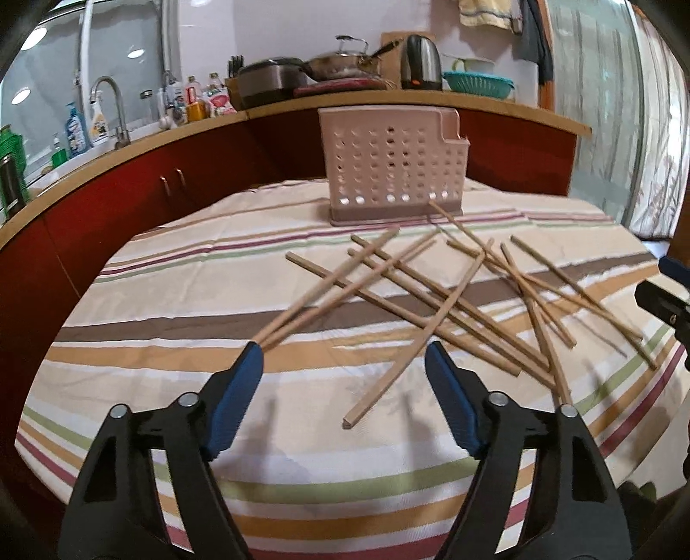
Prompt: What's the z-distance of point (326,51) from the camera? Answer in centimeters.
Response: About 102 cm from the camera.

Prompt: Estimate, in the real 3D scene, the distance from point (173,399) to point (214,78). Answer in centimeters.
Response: They're about 142 cm apart.

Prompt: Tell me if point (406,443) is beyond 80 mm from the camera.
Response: Yep.

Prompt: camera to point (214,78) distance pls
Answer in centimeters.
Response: Somewhere near 91 cm.

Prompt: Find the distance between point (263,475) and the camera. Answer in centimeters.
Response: Depth: 11 cm.

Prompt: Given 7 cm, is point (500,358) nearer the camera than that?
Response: Nope.

